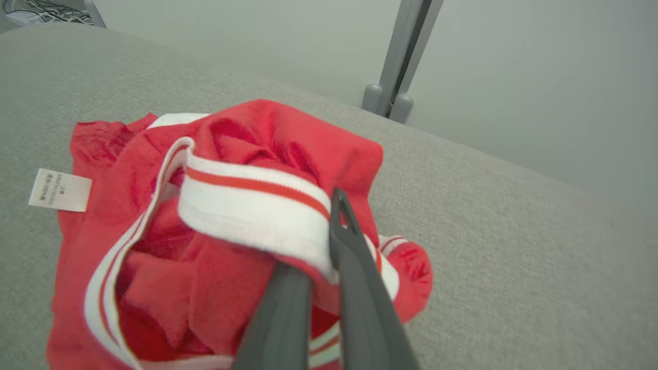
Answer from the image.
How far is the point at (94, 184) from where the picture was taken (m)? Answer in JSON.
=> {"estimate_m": 0.179}
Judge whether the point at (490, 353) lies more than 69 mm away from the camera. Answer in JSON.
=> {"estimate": true}
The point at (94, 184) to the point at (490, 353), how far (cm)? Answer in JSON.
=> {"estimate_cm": 29.3}
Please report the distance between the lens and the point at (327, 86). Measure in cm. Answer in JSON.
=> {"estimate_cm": 61.6}
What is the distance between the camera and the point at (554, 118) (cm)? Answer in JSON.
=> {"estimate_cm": 44.8}
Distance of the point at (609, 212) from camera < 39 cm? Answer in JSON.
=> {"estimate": true}
